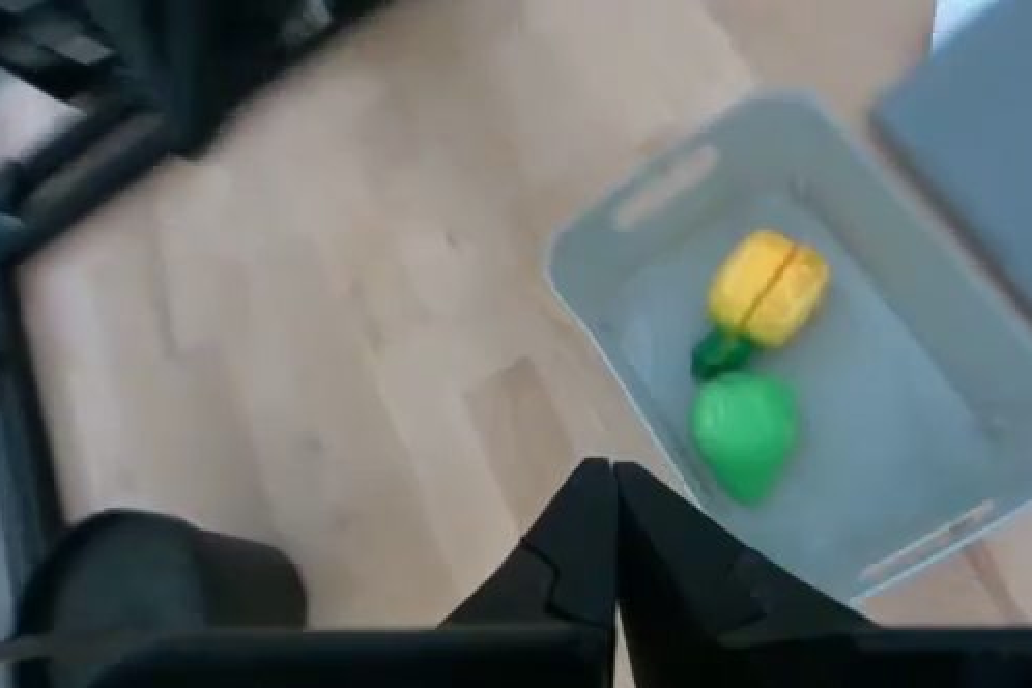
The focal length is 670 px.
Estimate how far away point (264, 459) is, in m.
0.418
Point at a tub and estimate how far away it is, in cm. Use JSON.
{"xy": [821, 394], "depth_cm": 32.2}
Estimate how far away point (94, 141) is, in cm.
50.5
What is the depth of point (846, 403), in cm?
31.8
